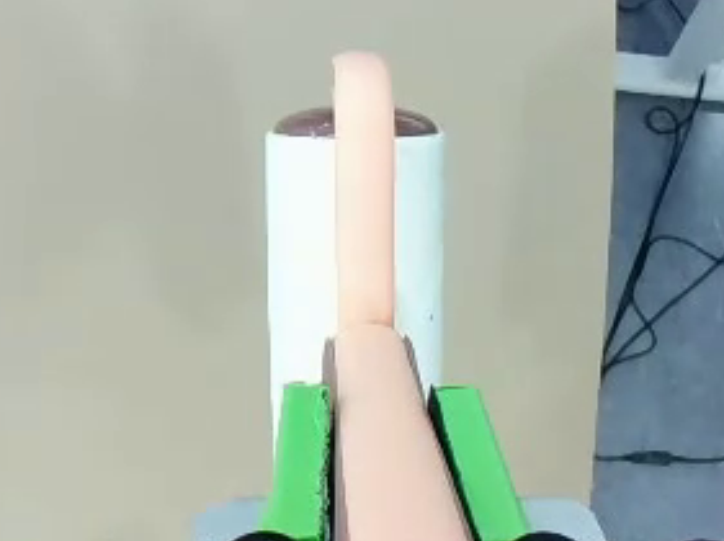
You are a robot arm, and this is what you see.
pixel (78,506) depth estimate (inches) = 16.7
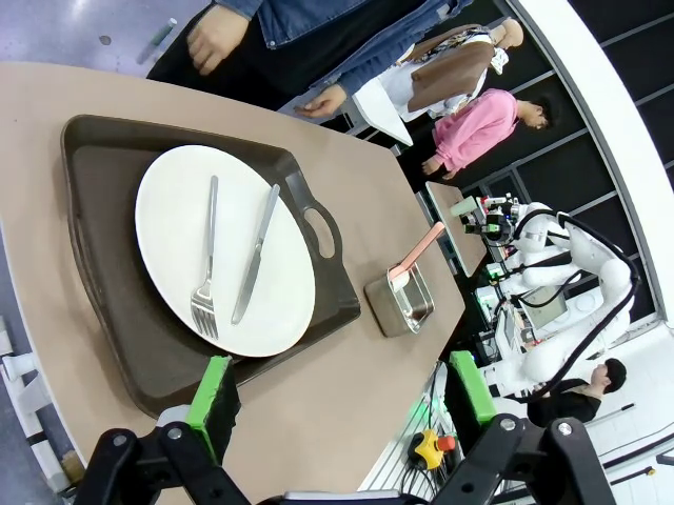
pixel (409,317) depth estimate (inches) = 30.3
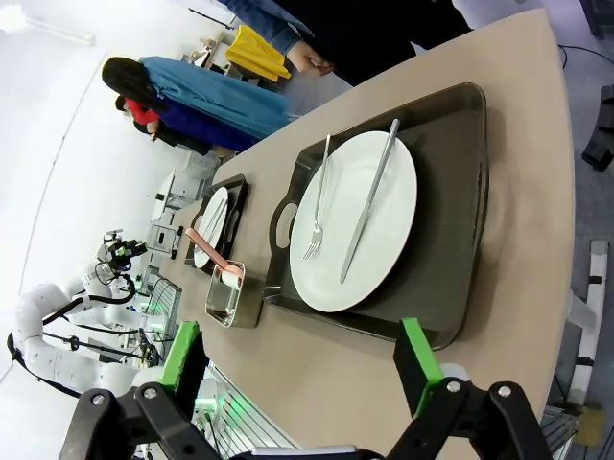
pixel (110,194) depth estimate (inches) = 177.7
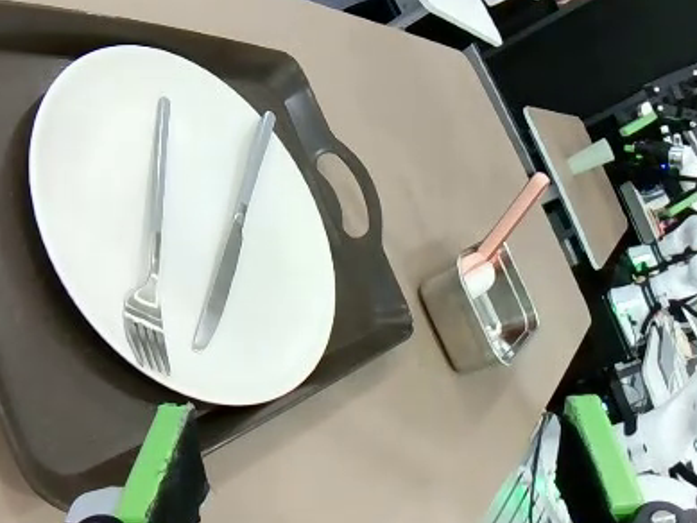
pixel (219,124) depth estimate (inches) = 19.0
